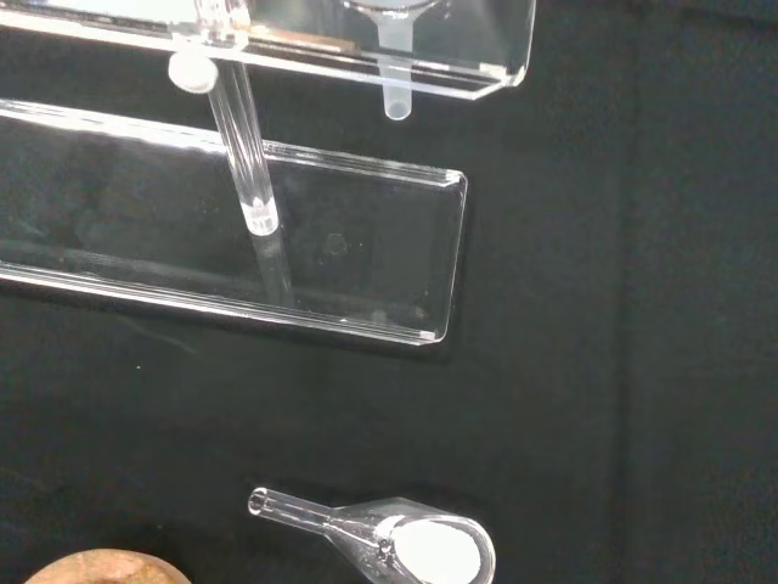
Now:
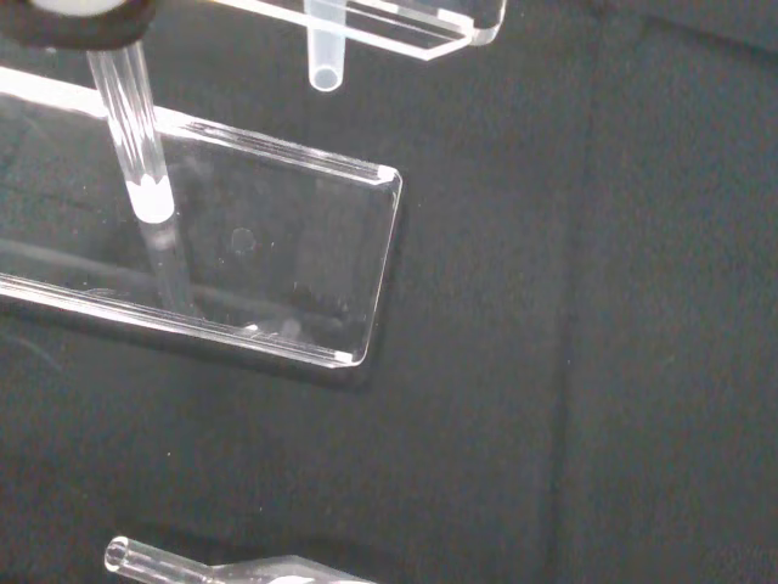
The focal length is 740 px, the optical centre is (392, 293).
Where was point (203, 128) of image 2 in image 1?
[296, 152]
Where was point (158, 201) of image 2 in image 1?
[267, 217]
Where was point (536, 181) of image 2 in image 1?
[588, 170]
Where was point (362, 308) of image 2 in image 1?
[440, 293]
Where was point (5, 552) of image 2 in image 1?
[170, 505]
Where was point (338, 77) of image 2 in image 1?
[408, 108]
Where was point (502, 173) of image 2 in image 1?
[556, 165]
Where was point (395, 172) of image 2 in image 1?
[461, 174]
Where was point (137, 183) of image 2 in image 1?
[250, 204]
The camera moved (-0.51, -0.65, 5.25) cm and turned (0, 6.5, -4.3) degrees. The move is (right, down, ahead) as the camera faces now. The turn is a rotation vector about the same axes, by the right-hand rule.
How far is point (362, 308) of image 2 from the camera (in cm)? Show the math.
Same point in image 1: (440, 293)
Lens distortion: small
With the camera's turn undone = (440, 293) rotated by (0, -6.5, 4.3) degrees = (356, 293)
Disparity in y = 293 - 308 = -15 px
Pixels from centre = 293 - 293 = 0 px
Depth = (focal length × move down - pixels from centre × move ahead) / disparity = (740 × (-0.65) - 0 × 5.25) / (-15) = (-481 - 0) / (-15) = -481 / (-15) = 32.1 cm
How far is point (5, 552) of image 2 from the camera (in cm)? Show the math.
Same point in image 1: (170, 505)
Lens distortion: small
With the camera's turn undone = (170, 505) rotated by (0, -6.5, 4.3) degrees = (59, 493)
Disparity in y = 493 - 552 = -59 px
Pixels from centre = 493 - 293 = 200 px
Depth = (focal length × move down - pixels from centre × move ahead) / disparity = (740 × (-0.65) - 200 × 5.25) / (-59) = (-481 - 1050) / (-59) = -1531 / (-59) = 25.9 cm
